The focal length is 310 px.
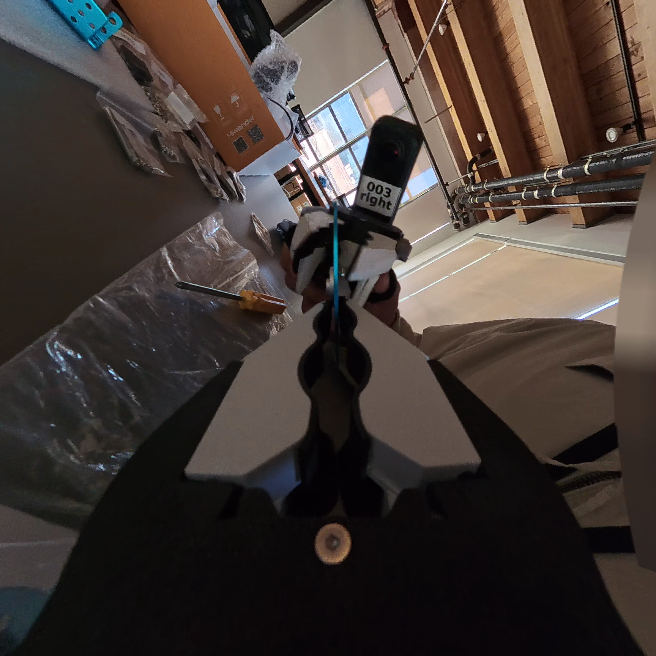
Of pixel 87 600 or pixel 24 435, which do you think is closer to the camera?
pixel 87 600

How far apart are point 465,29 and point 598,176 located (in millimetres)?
2550

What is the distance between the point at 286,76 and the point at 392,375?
677 millimetres

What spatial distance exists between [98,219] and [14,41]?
0.350ft

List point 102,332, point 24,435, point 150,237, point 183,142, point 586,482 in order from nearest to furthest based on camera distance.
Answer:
point 24,435, point 102,332, point 150,237, point 586,482, point 183,142

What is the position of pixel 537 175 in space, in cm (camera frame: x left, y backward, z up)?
(-234.5, -334.0, 170.4)

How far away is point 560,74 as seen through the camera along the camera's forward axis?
291.5cm

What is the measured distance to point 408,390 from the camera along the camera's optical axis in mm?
84

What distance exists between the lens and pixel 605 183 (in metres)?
2.56

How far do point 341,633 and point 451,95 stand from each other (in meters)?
6.34

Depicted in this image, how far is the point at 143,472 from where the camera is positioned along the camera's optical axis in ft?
0.21

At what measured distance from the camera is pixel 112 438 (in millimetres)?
115

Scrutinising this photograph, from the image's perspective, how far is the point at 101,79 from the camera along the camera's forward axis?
22.7 centimetres

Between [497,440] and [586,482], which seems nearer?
[497,440]

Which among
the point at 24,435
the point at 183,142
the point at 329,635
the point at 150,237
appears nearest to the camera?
the point at 329,635

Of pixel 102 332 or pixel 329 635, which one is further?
pixel 102 332

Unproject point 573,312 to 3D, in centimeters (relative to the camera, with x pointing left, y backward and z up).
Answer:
(-197.8, -238.1, 12.6)

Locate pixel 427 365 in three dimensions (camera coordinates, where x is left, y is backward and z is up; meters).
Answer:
(-0.031, -0.093, -0.011)

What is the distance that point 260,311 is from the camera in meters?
0.28

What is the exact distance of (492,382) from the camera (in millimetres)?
326

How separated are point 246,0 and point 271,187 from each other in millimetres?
1870

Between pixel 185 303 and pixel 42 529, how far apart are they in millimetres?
129

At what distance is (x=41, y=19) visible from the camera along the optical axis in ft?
0.65
